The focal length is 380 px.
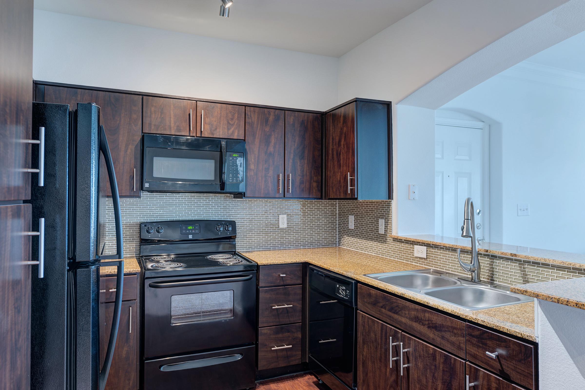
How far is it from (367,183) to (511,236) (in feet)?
5.87

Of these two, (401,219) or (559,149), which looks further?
(559,149)

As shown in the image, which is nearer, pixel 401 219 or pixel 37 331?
pixel 37 331

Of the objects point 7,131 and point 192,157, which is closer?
point 7,131

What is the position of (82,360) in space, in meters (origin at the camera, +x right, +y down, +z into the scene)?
(-0.69, 0.54, 1.24)

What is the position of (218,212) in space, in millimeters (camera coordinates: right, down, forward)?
(-612, 149, 3145)

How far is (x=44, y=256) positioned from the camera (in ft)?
3.69

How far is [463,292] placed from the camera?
2000 millimetres

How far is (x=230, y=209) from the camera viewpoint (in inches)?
126

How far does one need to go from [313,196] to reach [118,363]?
1.82 metres

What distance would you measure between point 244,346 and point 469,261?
5.14ft

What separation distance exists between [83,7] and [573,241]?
190 inches

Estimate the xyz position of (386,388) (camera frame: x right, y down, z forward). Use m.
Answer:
(0.49, 1.00, 1.96)

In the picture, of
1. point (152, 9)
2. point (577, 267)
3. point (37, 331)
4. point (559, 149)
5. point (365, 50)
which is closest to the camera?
point (37, 331)

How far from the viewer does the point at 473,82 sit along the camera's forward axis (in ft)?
8.27

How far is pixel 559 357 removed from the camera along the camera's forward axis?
109cm

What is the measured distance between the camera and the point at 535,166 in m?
3.69

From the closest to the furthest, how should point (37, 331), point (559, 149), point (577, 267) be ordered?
point (37, 331) < point (577, 267) < point (559, 149)

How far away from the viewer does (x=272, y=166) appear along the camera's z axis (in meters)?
3.04

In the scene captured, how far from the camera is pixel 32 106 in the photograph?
3.59 feet

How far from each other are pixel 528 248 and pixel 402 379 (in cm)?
99

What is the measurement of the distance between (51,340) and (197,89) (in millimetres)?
2325

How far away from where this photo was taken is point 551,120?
148 inches
